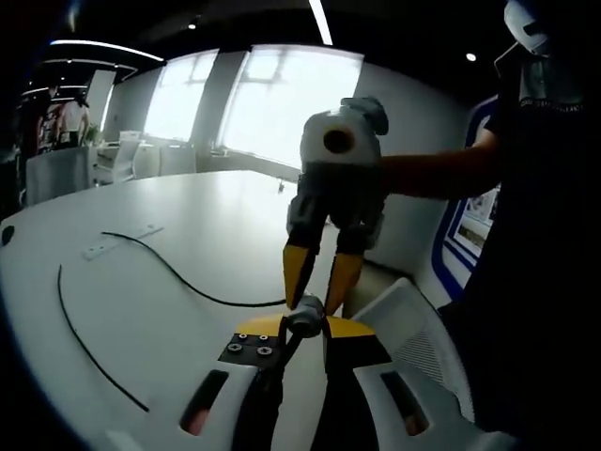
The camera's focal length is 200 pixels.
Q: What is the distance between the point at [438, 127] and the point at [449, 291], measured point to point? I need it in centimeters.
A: Approximately 188.2 cm
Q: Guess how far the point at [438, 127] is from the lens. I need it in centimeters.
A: Approximately 178.3 cm
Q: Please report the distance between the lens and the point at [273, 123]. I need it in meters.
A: Approximately 2.467 m
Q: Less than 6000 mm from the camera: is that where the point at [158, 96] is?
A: Yes
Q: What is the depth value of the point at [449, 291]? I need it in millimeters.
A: Approximately 1486 mm
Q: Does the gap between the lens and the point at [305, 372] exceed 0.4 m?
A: No
